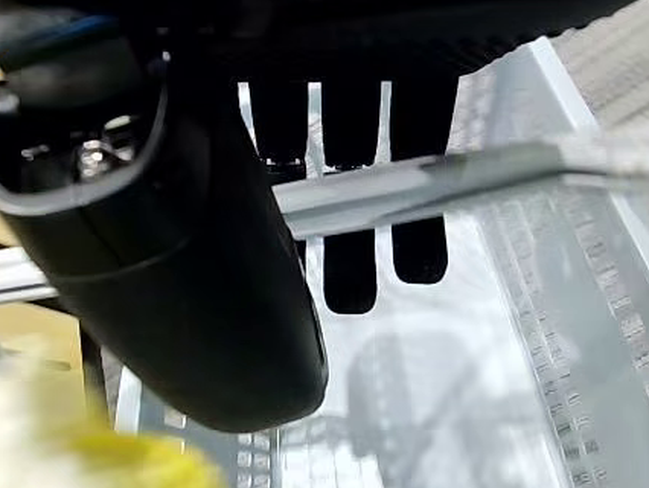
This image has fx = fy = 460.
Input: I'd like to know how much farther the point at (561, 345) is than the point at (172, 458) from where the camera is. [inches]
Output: about 6 inches
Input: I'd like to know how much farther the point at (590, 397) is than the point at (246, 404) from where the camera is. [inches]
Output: about 7 inches
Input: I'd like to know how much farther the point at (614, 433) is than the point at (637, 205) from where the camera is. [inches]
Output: about 2 inches
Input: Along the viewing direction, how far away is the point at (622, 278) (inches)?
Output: about 8 inches
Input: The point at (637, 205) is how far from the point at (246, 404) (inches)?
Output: about 7 inches
